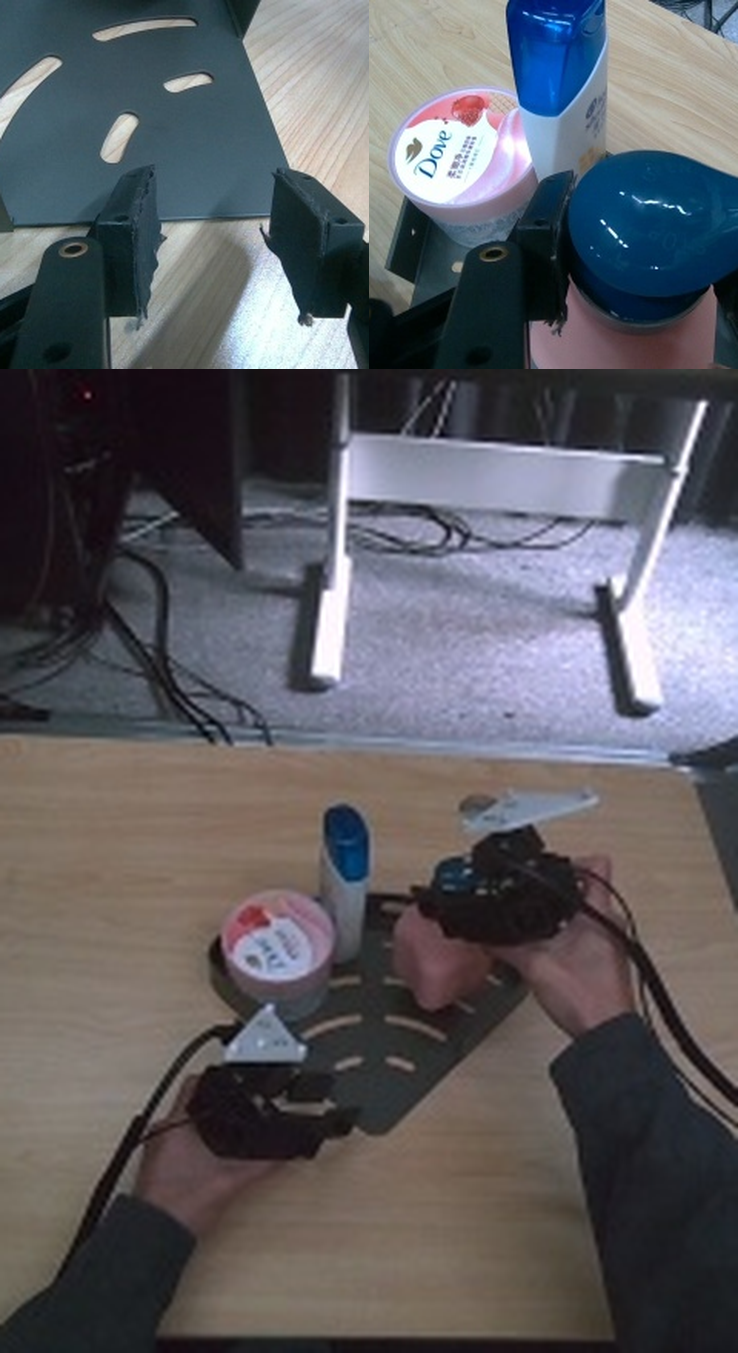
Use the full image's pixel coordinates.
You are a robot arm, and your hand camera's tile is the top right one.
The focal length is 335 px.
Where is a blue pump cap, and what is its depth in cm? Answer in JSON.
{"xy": [675, 223], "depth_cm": 6.9}
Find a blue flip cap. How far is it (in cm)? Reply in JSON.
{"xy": [562, 85], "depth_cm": 13.2}
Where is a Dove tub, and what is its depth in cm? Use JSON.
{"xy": [461, 165], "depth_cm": 19.9}
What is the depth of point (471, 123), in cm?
21.6
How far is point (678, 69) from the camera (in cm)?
35.3
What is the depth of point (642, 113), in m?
0.320
